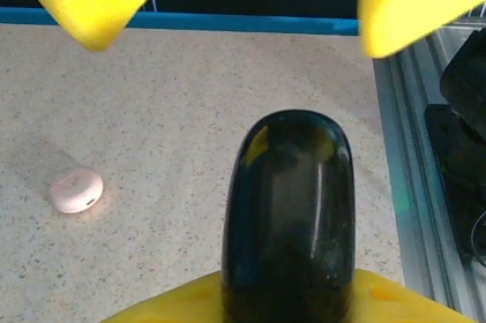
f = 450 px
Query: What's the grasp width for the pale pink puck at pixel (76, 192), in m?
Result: ~0.048 m
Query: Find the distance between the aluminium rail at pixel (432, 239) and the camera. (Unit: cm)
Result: ~41.1 cm
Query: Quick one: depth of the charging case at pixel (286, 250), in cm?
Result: ~5.9 cm
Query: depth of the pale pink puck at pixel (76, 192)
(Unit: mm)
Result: ~414 mm
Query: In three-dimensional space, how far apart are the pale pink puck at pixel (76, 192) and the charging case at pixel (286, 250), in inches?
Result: ~16.0 in
